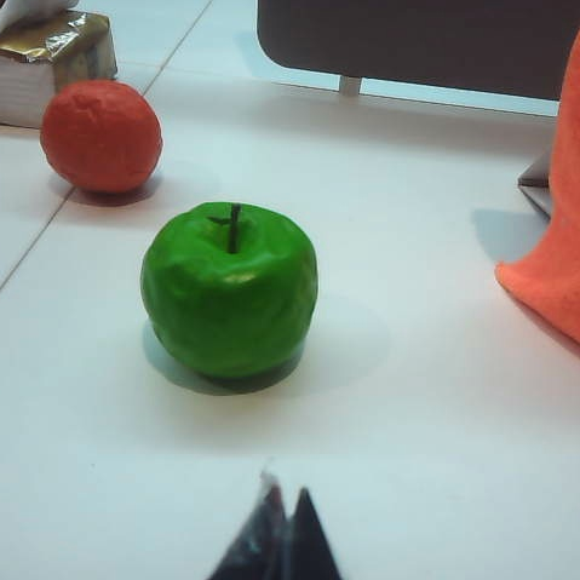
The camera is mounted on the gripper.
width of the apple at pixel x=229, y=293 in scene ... 7.8 cm
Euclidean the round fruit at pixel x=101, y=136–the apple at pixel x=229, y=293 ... 18.4 cm
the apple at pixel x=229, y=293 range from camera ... 22.3 cm
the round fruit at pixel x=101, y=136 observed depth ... 34.1 cm
